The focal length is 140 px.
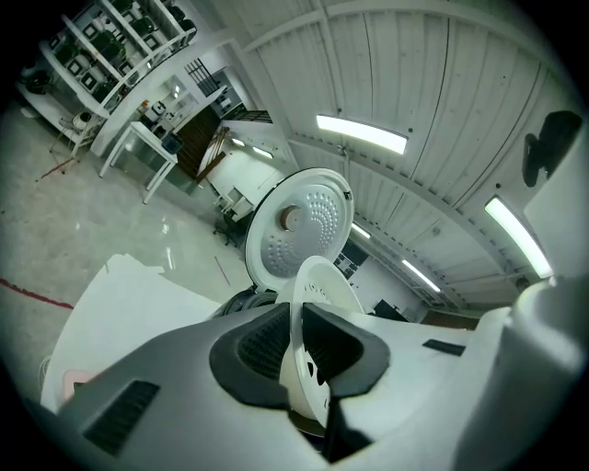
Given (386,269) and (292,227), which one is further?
(386,269)

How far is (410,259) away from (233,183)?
581.7 centimetres

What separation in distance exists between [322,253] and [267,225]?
0.601 feet

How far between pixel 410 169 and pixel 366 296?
4083mm

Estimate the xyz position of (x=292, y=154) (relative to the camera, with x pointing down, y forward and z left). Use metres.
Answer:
(-2.090, 3.279, 0.096)

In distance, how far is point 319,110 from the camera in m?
1.82

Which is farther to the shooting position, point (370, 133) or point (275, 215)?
point (370, 133)

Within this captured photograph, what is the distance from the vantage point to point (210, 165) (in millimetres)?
3545

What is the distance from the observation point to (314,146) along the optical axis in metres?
2.47

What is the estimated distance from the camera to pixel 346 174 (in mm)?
2606

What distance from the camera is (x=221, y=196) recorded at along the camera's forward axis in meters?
3.36

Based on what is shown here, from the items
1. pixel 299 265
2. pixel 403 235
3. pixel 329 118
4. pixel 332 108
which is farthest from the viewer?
pixel 403 235

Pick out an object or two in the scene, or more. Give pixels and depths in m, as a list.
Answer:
- lid (296, 231): 0.251 m

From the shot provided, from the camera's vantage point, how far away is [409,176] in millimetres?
1614

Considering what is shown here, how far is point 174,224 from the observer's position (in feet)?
5.57

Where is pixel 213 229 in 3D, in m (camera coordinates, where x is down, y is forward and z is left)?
(-0.124, 2.812, 1.808)

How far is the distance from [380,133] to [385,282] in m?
4.58

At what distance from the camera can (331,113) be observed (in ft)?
5.64
